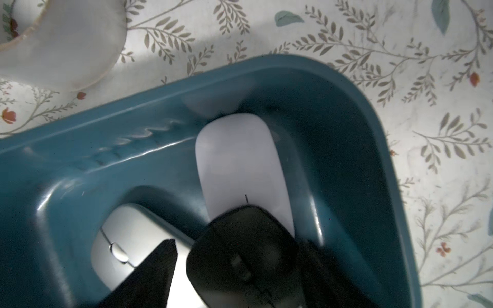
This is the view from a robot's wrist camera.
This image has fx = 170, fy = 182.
hmm, the white mouse seen at 132,232... left of my hand or right?
left
Is the gap between the fingertips and the black mouse seen at 242,270 smaller than 0.024 metres? Return a boolean.
True
Along the gripper's pointing direction, how far is the fingertip plane from the white mouse seen at 132,232? Give it in meters. Roughly is fine. Number only.
0.02
